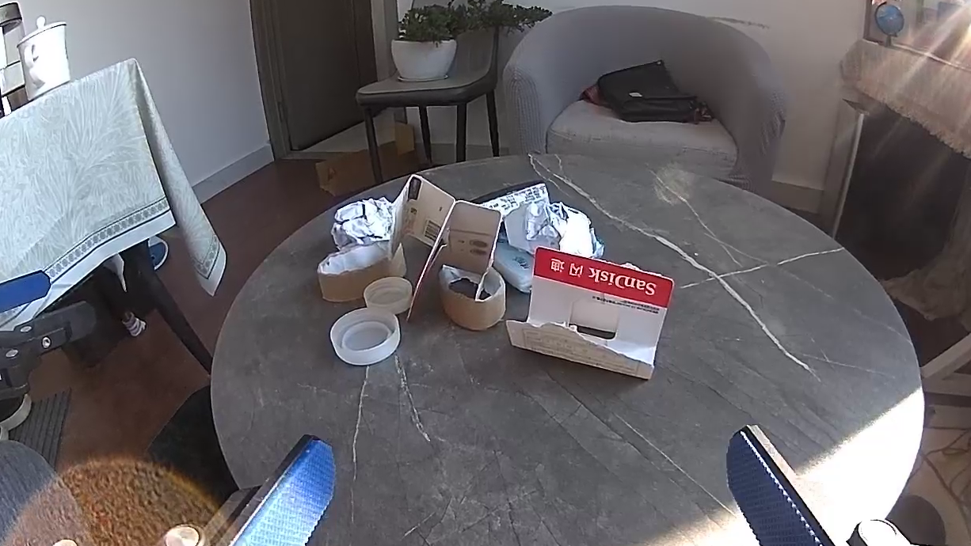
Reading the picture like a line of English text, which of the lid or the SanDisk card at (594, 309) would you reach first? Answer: the lid
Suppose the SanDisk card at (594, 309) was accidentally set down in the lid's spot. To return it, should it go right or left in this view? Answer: right
